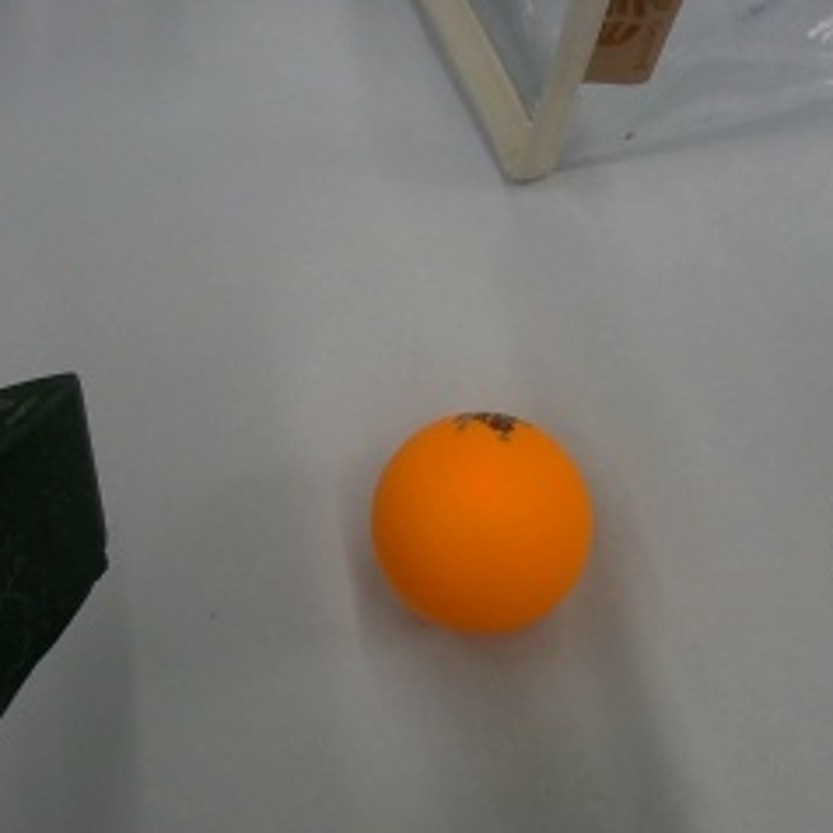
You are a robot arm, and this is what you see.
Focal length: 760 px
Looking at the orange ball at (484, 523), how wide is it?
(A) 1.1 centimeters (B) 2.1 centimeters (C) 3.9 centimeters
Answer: (C)
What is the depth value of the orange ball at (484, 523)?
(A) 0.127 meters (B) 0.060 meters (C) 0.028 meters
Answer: (A)
